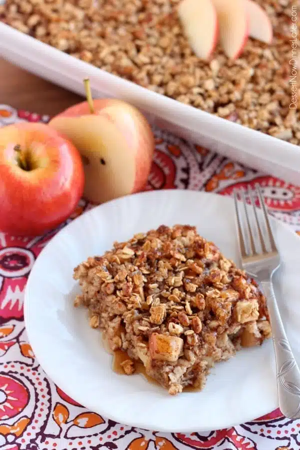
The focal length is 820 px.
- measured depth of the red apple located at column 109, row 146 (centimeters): 59.7
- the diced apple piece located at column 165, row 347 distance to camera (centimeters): 47.6
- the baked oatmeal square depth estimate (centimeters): 50.3
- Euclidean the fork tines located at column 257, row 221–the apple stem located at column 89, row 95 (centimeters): 15.0
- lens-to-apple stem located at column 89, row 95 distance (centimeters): 58.8
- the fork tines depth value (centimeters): 57.4
